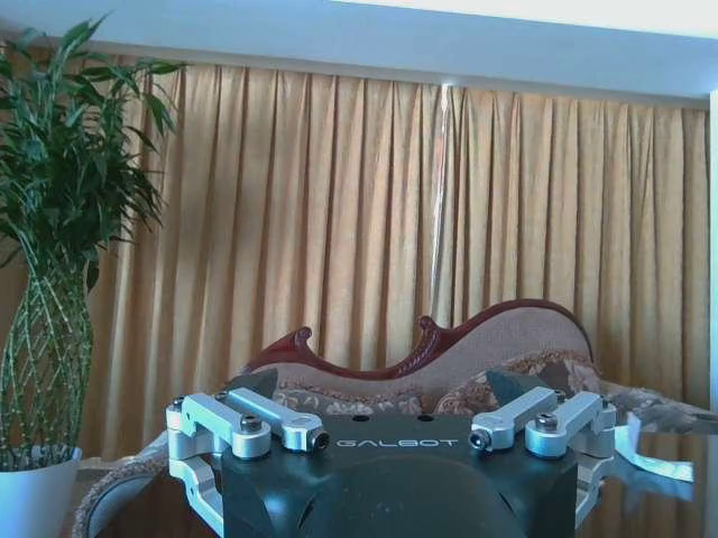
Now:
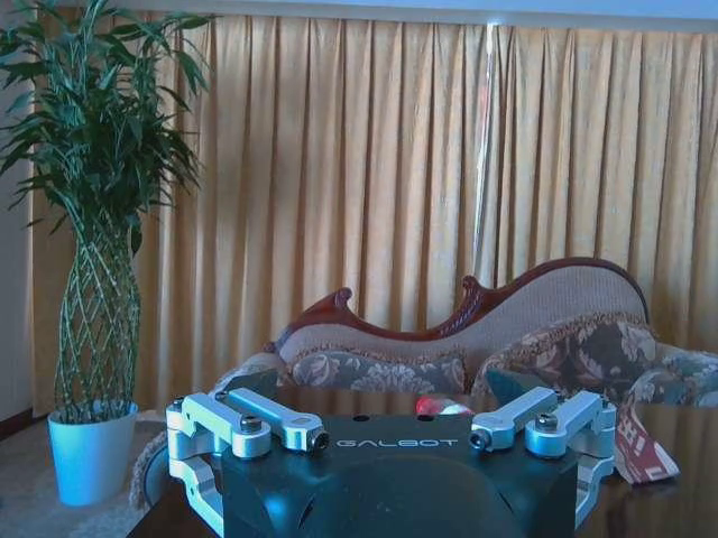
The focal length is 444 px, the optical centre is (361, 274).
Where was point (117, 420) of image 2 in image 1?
[58, 466]
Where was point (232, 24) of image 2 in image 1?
[202, 72]
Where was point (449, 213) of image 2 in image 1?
[407, 256]
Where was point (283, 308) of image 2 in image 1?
[242, 348]
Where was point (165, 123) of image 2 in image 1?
[130, 162]
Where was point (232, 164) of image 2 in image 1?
[196, 203]
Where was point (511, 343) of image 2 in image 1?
[465, 381]
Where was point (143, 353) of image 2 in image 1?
[91, 395]
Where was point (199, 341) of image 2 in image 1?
[152, 381]
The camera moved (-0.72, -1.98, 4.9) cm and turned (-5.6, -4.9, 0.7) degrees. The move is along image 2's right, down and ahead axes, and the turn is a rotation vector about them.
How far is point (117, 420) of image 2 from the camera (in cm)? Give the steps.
Same point in image 1: (58, 466)
Lens distortion: small
Without the rotation = (58, 466) rotated by (5.6, 4.9, -0.7) degrees = (122, 411)
Shift in y = 411 − 420 = -9 px, too small to triangulate
Depth by eye ≈ 181.4 cm
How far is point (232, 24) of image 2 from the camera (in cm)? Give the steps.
Same point in image 1: (202, 72)
Lens distortion: small
Without the rotation = (202, 72) rotated by (5.6, 4.9, -0.7) degrees = (234, 25)
Shift in x = 234 − 232 = 2 px, too small to triangulate
Depth by eye ≈ 244.1 cm
